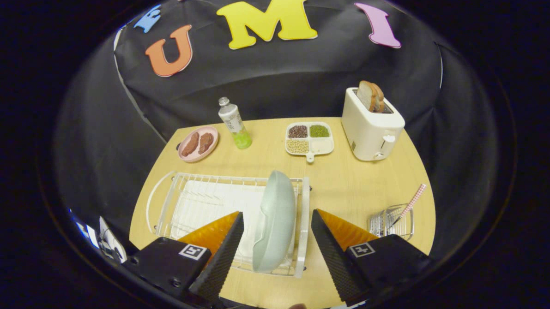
Estimate the distance from the camera to the point at 310,252. In millimetres, please. 264
How far does the point at 306,140 lie from the point of view of this shot in millimetres? 493
Which one is less deep in the scene, the point at 249,159 or the point at 224,229? point at 224,229
